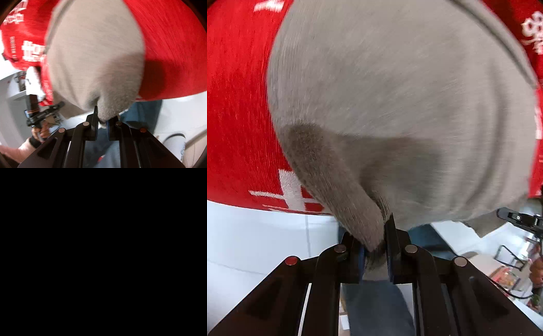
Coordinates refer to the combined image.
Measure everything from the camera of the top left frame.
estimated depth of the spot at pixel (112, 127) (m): 0.07
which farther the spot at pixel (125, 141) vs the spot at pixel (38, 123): spot at pixel (38, 123)
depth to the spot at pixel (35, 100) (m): 0.20
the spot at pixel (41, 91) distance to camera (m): 0.84
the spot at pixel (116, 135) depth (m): 0.06
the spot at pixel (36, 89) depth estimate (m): 0.82
